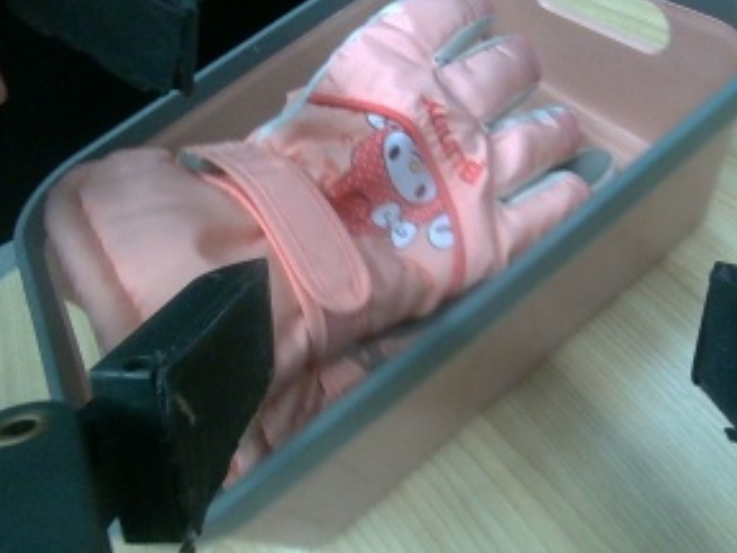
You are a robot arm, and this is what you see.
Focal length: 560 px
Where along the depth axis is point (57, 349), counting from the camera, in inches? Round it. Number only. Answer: 8
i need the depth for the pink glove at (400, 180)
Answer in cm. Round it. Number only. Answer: 18
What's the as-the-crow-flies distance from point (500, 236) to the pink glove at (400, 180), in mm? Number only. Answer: 39
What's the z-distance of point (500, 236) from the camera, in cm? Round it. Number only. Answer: 19
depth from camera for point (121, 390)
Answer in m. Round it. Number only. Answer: 0.06
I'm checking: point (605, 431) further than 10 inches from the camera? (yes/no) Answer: No.
